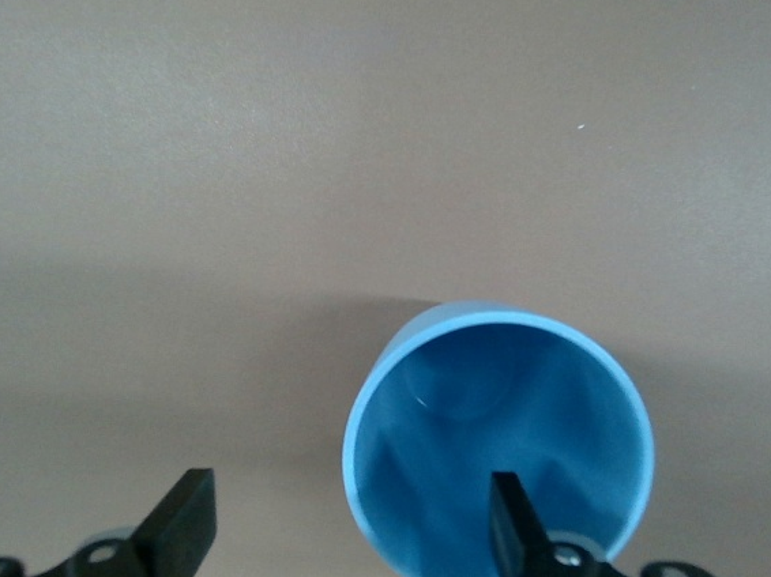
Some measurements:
Operator: Relative to the gripper, how far over to the left or right is the blue cup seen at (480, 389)?
Robot: Right by 5.1 centimetres
Operator: How much more must the gripper move forward for its fingers to be level with the blue cup?
Robot: 7.4 centimetres
Operator: up or down, gripper frame, gripper line to the blue cup, how far
Robot: Up by 1.0 centimetres
